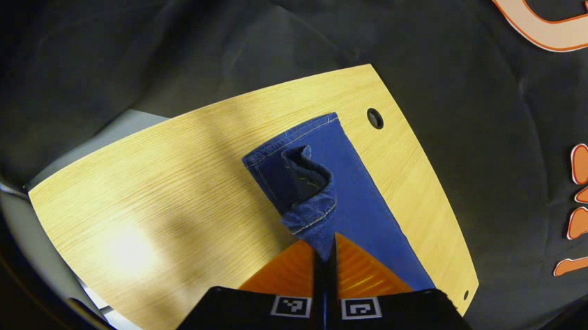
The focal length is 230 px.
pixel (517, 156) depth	31.6 cm
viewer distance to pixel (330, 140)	39.9 cm
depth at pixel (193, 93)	86.6 cm
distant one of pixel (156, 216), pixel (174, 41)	pixel (174, 41)
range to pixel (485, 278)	58.3 cm
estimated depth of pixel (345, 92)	47.7 cm
